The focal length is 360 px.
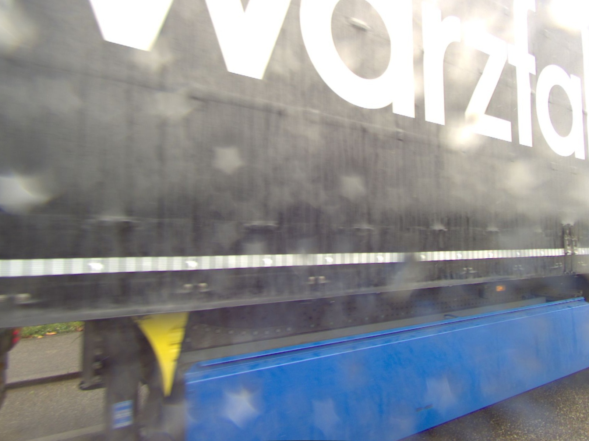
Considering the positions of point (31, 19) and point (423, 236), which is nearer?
point (31, 19)

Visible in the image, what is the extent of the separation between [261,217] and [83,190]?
0.67 meters

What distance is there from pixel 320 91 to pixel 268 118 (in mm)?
285

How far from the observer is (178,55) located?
145cm

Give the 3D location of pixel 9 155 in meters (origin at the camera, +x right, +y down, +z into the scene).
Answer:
(-0.90, -0.20, 1.18)

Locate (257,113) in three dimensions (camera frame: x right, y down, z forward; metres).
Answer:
(-0.16, -0.45, 1.59)

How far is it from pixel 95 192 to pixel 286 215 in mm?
768

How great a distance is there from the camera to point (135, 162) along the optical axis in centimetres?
133

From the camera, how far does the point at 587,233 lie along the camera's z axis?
9.90ft

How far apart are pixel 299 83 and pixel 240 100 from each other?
0.33 metres

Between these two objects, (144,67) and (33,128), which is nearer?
(33,128)

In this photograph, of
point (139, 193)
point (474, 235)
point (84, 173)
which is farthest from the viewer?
point (474, 235)

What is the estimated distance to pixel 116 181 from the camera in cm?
132

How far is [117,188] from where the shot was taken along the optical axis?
4.38 feet

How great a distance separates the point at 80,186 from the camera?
1.33 meters

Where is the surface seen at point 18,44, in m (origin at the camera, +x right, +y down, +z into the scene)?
(-0.87, -0.54, 1.19)

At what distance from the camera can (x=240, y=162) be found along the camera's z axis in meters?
1.57

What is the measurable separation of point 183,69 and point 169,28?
0.47ft

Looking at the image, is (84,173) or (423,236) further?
(423,236)

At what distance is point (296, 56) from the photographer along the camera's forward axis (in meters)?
1.63

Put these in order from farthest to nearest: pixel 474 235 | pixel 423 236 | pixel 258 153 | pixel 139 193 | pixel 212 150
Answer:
1. pixel 474 235
2. pixel 423 236
3. pixel 258 153
4. pixel 212 150
5. pixel 139 193

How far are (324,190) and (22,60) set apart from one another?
1.22 m

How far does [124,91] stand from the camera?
52.6 inches
